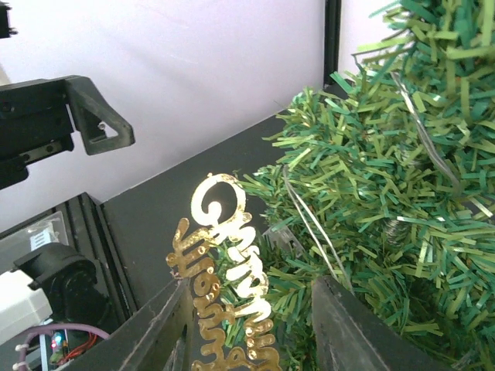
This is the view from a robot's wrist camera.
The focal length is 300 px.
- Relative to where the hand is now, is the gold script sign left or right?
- Left.
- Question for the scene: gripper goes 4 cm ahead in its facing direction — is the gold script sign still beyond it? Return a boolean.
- true
